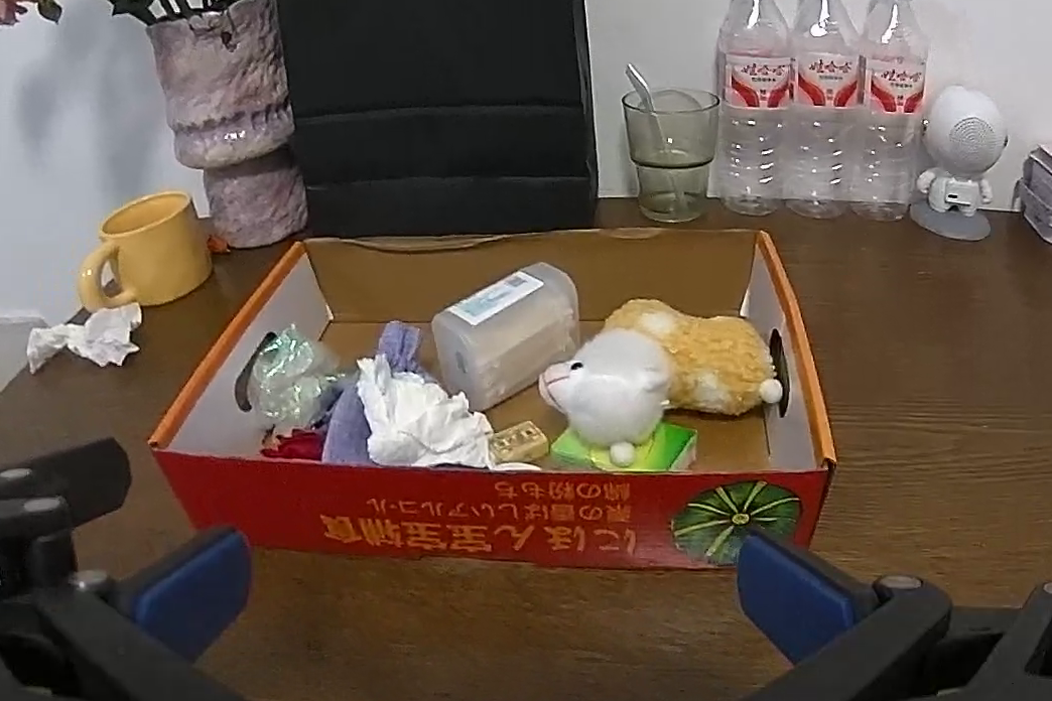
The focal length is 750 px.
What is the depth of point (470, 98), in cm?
57.9
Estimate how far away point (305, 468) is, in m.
0.333
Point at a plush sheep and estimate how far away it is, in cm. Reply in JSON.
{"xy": [647, 382], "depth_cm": 36.2}
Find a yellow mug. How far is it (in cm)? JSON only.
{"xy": [148, 251], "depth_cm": 60.6}
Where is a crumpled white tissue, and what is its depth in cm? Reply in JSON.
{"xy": [420, 422], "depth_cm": 38.5}
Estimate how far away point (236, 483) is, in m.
0.348
